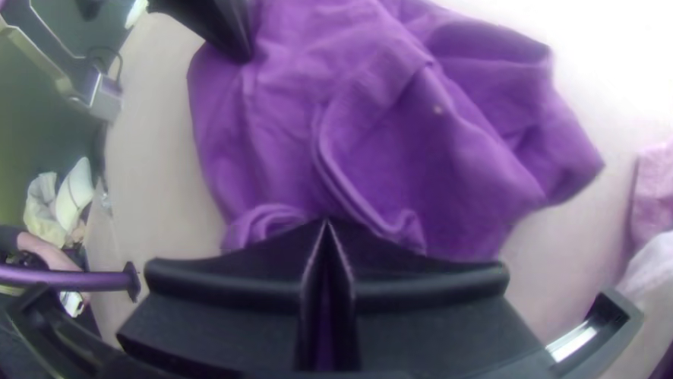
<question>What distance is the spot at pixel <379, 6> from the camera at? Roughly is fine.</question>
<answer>I'd say 125 millimetres.</answer>
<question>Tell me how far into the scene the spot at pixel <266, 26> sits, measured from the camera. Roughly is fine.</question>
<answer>About 144 millimetres.</answer>
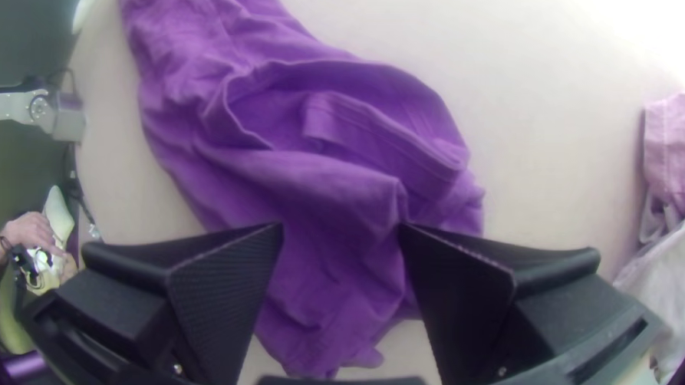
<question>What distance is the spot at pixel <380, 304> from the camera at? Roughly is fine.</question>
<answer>I'd say 117 millimetres.</answer>
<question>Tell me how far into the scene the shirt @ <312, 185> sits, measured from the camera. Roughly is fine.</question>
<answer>About 98 millimetres.</answer>
